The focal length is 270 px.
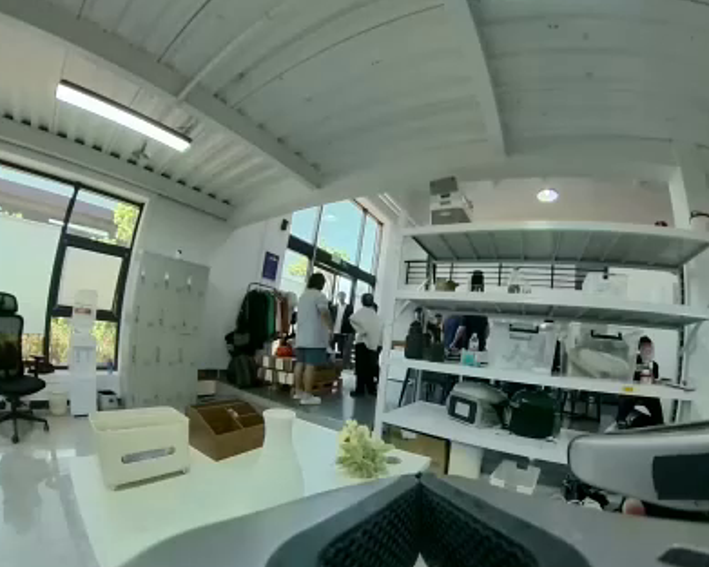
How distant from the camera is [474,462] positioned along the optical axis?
1.222 meters

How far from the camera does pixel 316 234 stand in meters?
5.769

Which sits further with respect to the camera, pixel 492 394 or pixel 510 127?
pixel 510 127

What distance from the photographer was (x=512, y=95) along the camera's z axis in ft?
5.109

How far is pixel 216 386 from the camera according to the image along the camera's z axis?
352.2 centimetres

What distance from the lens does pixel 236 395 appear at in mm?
3219

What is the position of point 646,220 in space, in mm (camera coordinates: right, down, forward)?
(5824, -1709, 3779)

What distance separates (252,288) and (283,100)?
2.862 meters

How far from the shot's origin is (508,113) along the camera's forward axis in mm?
1711

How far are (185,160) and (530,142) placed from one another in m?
3.470

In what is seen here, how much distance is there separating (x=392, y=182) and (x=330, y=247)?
3.636 metres

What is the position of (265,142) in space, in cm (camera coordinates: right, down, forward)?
(-82.7, -129.3, 247.1)

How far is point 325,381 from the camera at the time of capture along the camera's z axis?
3.693m

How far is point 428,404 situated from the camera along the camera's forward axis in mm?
1814

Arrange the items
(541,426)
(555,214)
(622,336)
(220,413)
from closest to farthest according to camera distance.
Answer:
(220,413) → (622,336) → (541,426) → (555,214)

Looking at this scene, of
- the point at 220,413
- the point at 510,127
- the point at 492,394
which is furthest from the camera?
the point at 510,127

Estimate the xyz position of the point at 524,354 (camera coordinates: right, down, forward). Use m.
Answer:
(0.906, 0.356, 1.241)

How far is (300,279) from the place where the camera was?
532.3 cm

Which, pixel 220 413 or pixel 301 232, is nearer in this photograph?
pixel 220 413

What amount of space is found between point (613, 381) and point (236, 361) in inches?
154.20

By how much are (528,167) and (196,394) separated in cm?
423.1

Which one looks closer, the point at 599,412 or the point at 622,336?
the point at 622,336

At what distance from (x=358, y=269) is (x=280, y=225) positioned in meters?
2.479
